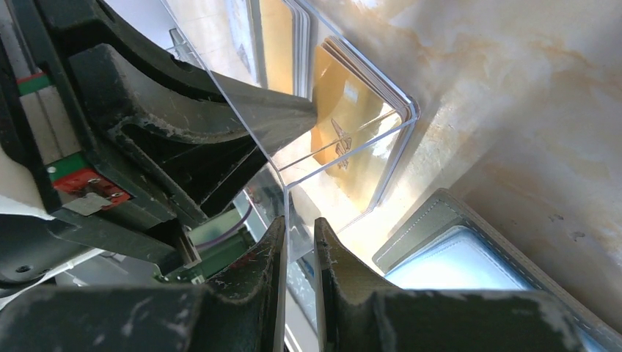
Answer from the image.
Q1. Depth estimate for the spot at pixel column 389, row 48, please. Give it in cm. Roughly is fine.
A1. 12 centimetres

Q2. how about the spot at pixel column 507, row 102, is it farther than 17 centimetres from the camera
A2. No

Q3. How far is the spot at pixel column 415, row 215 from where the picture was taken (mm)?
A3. 133 millimetres

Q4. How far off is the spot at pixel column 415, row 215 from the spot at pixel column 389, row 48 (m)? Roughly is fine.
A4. 0.07 metres

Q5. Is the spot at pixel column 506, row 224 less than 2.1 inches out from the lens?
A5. No

